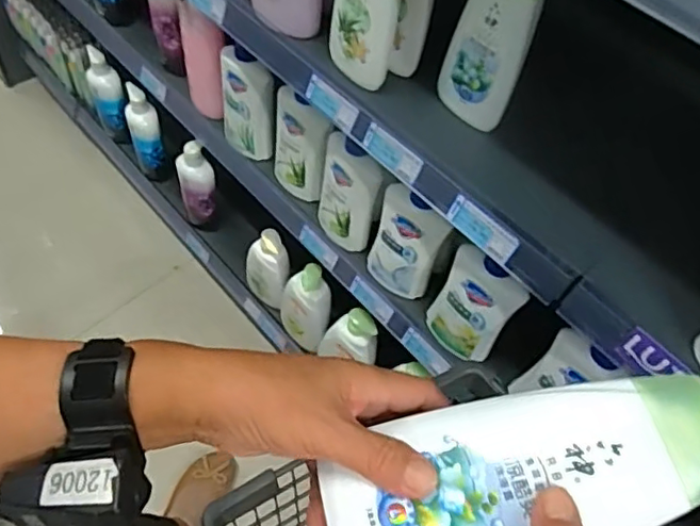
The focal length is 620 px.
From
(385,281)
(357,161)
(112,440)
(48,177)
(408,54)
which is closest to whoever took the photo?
(112,440)

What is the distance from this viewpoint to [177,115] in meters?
1.171

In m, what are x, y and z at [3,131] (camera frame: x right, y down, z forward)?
(-1.184, -0.452, 2.035)

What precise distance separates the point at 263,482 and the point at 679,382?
43.1cm

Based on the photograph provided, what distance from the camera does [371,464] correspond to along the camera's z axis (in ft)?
1.098

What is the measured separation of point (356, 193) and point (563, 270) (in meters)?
0.331

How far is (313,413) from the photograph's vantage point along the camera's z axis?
334mm

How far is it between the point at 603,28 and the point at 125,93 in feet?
3.171

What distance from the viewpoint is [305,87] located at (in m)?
0.761

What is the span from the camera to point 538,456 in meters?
0.337

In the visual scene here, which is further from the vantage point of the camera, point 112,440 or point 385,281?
point 385,281

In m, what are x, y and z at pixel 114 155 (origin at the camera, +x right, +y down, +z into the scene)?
(-0.579, -0.265, 1.479)

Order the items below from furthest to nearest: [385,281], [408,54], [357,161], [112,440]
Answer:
[385,281] > [357,161] > [408,54] > [112,440]

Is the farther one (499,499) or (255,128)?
(255,128)

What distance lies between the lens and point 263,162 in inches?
41.66

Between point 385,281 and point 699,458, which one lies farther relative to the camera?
point 385,281

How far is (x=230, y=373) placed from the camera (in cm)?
34.1

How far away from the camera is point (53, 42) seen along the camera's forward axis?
4.499 feet

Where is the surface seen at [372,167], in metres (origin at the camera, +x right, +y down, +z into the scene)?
(0.028, -0.130, 0.821)

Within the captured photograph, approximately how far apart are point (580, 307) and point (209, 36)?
26.21 inches

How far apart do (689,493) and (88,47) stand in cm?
134.2

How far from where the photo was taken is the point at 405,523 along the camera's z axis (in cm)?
34.0

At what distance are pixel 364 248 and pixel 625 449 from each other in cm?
65.9
